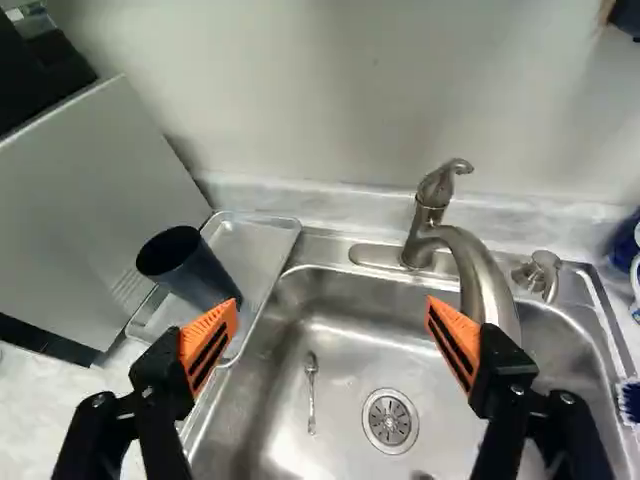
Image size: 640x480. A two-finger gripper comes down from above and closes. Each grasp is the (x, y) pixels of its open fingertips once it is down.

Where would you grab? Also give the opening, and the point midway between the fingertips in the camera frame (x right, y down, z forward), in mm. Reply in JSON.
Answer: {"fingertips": [[517, 265], [568, 276]], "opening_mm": 75, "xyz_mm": [349, 36, 387]}

